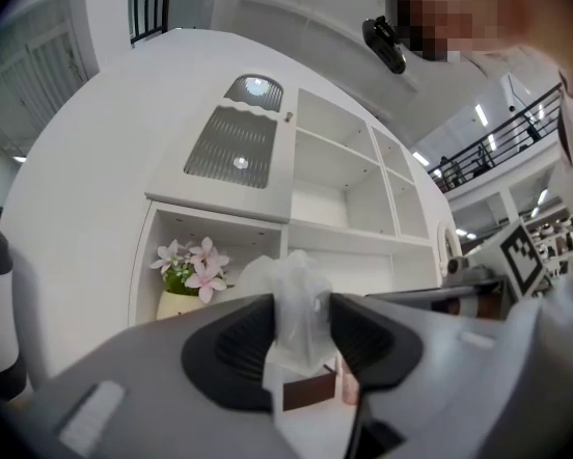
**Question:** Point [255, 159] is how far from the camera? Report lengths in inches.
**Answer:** 13.6 in

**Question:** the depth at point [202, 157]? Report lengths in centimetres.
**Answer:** 30.4 cm

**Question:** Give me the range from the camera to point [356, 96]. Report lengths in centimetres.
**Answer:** 354.7 cm

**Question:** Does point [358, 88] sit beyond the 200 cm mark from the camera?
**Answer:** yes

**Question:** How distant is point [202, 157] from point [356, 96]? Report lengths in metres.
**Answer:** 5.608 m

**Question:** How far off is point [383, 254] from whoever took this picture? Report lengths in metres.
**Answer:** 0.749 m

